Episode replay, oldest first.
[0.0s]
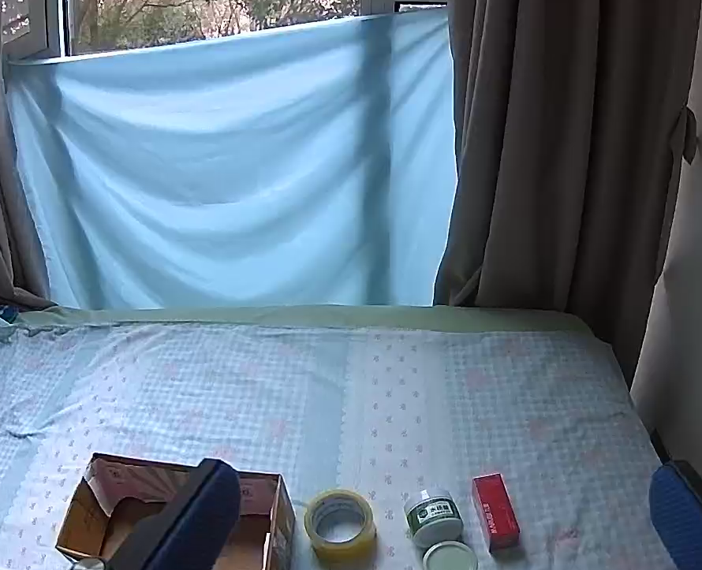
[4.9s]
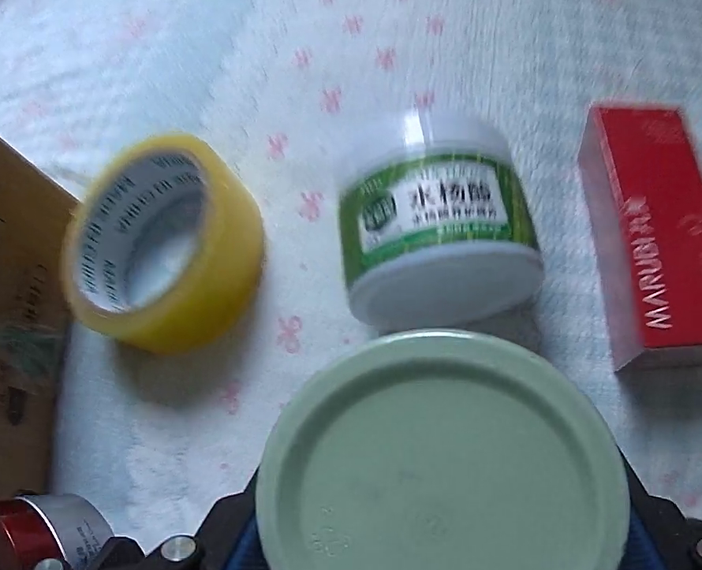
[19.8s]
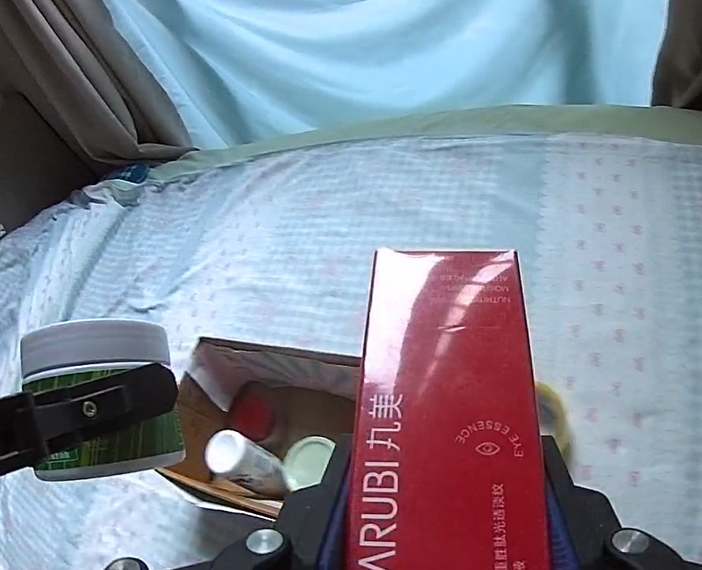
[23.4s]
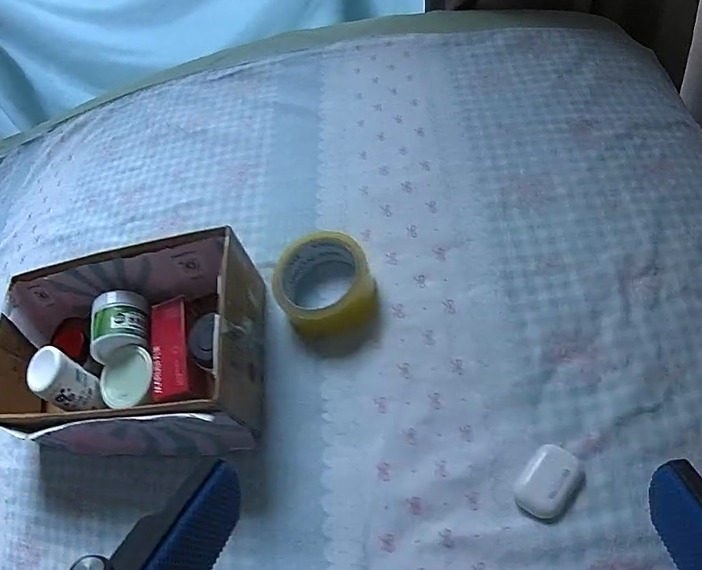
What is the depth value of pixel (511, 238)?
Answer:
475mm
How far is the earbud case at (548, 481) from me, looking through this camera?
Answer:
334mm
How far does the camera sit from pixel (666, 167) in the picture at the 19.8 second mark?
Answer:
545mm
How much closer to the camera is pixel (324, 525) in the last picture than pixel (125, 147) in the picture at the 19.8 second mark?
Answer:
815mm
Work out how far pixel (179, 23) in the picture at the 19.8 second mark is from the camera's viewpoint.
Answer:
1084mm
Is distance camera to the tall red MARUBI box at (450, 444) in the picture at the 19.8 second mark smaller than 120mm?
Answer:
yes
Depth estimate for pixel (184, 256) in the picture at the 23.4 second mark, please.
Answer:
461mm
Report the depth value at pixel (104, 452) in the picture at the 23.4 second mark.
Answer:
444mm
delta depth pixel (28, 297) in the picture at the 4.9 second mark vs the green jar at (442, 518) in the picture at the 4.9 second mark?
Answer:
122mm
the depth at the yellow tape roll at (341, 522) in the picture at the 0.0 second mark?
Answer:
633mm
